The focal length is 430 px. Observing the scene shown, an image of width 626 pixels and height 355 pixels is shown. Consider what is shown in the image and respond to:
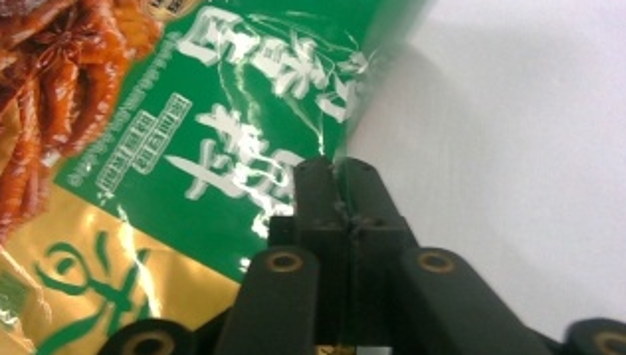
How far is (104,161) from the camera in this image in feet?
0.421

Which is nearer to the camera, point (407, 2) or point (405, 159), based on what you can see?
point (405, 159)

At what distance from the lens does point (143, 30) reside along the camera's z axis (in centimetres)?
14.8

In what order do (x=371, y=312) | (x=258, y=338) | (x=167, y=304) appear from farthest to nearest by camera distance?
(x=167, y=304)
(x=371, y=312)
(x=258, y=338)

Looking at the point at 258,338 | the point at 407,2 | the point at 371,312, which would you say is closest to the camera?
the point at 258,338

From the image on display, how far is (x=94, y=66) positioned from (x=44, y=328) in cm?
8.6

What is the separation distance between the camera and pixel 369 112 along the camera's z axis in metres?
0.142

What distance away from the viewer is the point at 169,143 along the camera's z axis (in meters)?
0.126

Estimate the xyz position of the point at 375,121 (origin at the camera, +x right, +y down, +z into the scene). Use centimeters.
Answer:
(2.0, -1.8, 14.0)

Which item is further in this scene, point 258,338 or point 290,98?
point 290,98

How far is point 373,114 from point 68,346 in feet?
0.368

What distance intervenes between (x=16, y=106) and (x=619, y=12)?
0.207 metres

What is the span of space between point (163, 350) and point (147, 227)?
70 mm

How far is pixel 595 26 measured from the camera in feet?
0.466

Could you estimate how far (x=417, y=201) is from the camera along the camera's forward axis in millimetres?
126

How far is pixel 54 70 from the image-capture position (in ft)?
0.493

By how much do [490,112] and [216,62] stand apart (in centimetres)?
8.7

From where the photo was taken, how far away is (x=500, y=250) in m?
0.117

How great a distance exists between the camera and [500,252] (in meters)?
0.117

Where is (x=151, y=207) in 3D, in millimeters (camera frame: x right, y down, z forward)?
(-46, 8, 120)

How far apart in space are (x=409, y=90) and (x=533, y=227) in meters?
0.056

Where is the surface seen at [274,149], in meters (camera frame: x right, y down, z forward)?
(-0.011, -0.008, 0.121)
